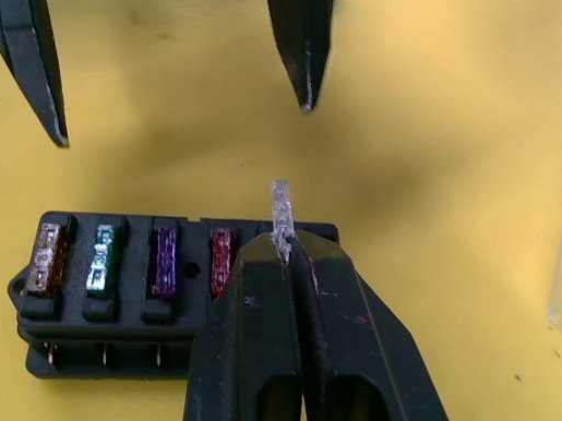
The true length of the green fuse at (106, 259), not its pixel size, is 2 centimetres.
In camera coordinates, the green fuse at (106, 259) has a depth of 12 centimetres.
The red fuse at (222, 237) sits 12 centimetres from the camera.
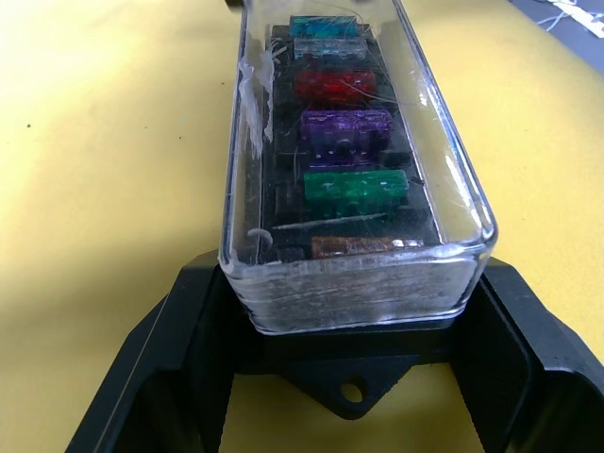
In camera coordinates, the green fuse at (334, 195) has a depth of 7 centimetres.
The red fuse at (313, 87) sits 9 centimetres from the camera.
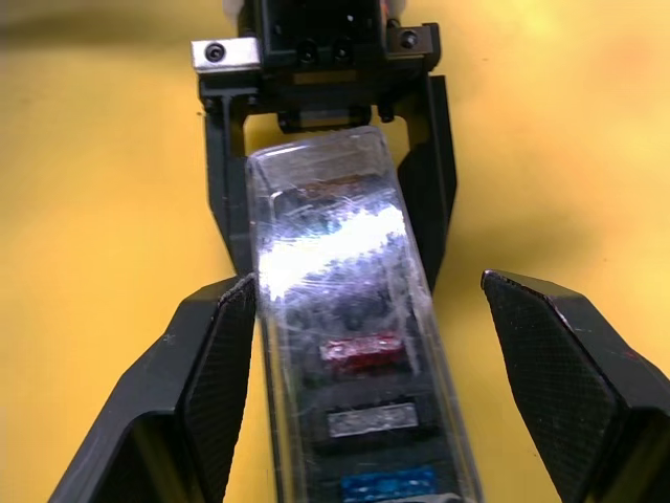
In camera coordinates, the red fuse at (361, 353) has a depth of 10 centimetres.
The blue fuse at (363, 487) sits 8 centimetres from the camera.
